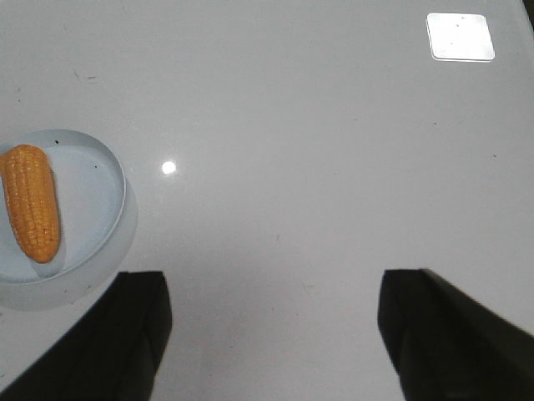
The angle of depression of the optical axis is 64°.
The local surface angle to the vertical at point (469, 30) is 89°.
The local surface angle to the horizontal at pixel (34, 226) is 20°.
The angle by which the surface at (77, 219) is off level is 2°.
